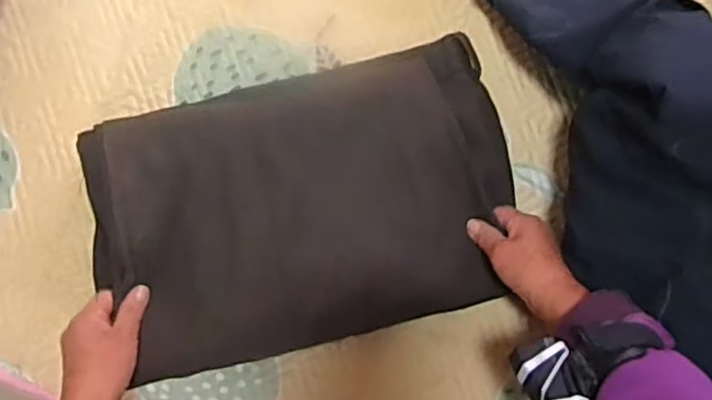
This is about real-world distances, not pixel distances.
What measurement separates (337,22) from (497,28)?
16.3 cm

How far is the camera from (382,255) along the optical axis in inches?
24.10

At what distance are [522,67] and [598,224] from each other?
0.201m

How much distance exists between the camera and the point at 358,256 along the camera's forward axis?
23.84 inches

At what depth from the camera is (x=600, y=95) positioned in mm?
528

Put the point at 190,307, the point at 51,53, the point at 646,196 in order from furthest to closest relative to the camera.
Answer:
1. the point at 51,53
2. the point at 190,307
3. the point at 646,196

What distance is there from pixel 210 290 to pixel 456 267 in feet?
0.744

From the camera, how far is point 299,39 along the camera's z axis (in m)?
0.673

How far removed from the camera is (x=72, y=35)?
657 mm

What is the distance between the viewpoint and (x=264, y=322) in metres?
0.579

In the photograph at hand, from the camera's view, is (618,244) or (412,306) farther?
(412,306)

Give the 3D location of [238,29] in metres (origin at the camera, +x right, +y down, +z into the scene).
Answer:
(-0.119, -0.172, 0.670)

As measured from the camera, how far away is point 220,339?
576 millimetres

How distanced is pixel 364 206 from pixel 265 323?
13.7cm

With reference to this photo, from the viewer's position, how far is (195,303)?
1.910 ft

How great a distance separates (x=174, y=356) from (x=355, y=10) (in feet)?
1.249

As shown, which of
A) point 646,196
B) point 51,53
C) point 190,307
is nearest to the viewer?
point 646,196

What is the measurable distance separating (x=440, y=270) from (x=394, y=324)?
6.7cm

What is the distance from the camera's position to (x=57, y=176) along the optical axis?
642 mm

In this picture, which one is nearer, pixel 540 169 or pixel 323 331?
pixel 323 331

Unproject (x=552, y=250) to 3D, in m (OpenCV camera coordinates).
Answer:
(0.166, 0.043, 0.560)

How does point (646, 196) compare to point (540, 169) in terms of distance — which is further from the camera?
point (540, 169)

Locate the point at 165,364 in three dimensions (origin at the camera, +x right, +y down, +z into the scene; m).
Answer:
(-0.165, 0.142, 0.574)
